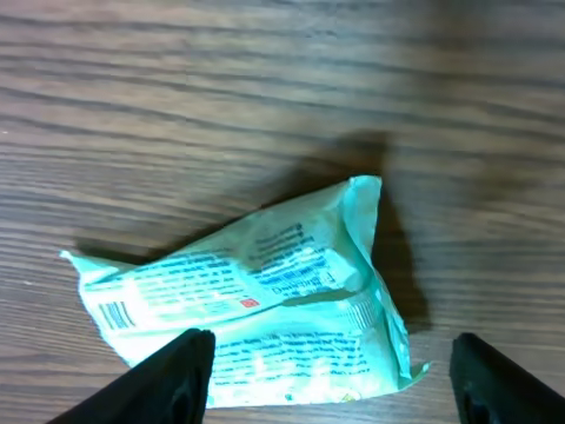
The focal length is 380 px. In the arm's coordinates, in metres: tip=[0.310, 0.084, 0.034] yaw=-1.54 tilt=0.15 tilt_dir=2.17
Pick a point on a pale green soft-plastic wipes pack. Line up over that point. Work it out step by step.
Pale green soft-plastic wipes pack: pixel (274, 283)
Going straight down, the gripper lands at: (342, 292)
Error right in the picture ~ -0.021 m
Error up in the picture ~ 0.001 m
Picture right, in the arm's axes = (cos(yaw), sin(yaw)) = (cos(-1.54), sin(-1.54)) = (0.031, -1.000)
Picture up, in the arm's axes = (-sin(yaw), cos(yaw)) = (1.000, 0.031)
Move = error right * picture right + error up * picture up = -0.021 * (0.031, -1.000) + 0.001 * (1.000, 0.031) = (0.000, 0.021) m
Target = tip + move = (0.310, 0.084) + (0.000, 0.021) = (0.310, 0.105) m
Length of the move = sqrt(0.000**2 + 0.021**2) = 0.021 m
Lined up before moving (within 0.02 m)? 0.021 >= 0.02, so no
